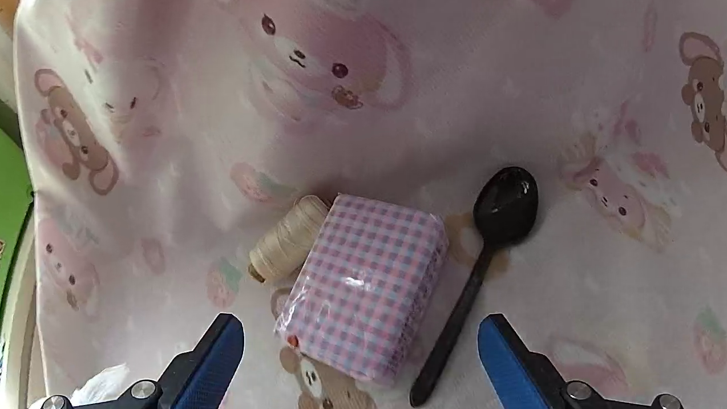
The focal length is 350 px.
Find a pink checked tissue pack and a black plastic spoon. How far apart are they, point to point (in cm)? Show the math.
Pink checked tissue pack: pixel (360, 296), depth ≈ 13.3 cm
Black plastic spoon: pixel (505, 206), depth ≈ 14.9 cm
Gap across the image ≈ 7.5 cm
Depth gap = 14.9 − 13.3 = 1.6 cm
Total distance = √(gap across the image² + depth gap²) = √(7.5² + 1.6²) = 7.7 cm
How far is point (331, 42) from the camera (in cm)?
10.0
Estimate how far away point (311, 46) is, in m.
0.10
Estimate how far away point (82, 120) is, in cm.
16.0
